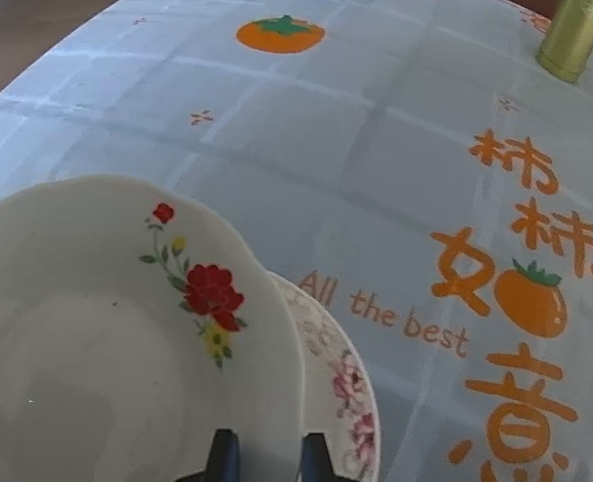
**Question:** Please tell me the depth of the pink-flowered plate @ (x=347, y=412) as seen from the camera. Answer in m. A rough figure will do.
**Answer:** about 0.16 meters

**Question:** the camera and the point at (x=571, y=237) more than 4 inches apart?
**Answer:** yes

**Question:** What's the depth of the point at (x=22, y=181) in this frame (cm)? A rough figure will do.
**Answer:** about 30 centimeters

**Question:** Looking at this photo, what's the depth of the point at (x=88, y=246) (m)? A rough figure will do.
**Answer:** about 0.15 meters

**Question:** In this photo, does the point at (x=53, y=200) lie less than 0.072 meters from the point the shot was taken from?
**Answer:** no

